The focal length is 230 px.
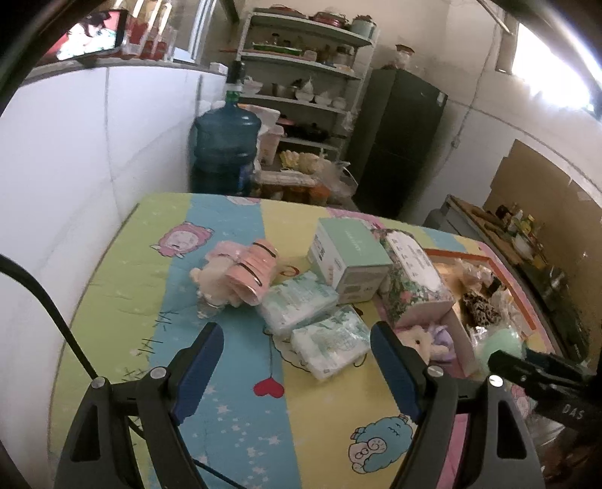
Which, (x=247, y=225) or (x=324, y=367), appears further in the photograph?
(x=247, y=225)

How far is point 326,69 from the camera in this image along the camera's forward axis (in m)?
1.33

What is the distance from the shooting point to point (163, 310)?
214 mm

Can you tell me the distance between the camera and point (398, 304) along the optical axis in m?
0.25

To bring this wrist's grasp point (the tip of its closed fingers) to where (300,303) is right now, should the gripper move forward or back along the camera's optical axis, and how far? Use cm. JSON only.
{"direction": "forward", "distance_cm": 9.5}

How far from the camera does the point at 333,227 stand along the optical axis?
27.4cm

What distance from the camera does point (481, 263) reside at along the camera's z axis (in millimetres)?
431

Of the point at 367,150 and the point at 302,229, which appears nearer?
the point at 302,229

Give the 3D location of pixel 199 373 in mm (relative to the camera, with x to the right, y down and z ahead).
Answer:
(-40, 45, 80)

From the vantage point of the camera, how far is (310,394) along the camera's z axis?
188 mm

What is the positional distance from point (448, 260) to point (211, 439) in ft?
1.55

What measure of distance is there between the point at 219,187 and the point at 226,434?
890 mm

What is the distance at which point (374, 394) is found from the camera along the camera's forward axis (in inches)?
7.73

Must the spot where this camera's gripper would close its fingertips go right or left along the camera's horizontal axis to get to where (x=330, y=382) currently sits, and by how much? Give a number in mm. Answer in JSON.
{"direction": "right", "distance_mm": 31}

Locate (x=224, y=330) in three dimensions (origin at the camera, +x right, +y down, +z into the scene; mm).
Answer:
(-74, 67, 218)

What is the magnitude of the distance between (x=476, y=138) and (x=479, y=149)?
0.338 ft

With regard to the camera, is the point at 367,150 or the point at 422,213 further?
the point at 422,213

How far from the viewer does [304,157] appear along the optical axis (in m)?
1.18

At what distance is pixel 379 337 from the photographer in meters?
0.10

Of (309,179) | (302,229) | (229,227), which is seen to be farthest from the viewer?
(309,179)

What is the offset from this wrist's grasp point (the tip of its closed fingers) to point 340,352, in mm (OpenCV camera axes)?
(39, 48, 70)

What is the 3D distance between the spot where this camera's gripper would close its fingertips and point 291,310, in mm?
90

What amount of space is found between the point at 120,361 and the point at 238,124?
0.82 m

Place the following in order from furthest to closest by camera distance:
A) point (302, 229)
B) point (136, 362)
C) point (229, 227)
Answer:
point (302, 229) → point (229, 227) → point (136, 362)

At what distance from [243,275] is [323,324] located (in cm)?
9.0

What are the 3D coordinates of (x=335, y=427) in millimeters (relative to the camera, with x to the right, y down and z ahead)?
(33, 147, 167)

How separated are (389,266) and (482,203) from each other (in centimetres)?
177.7
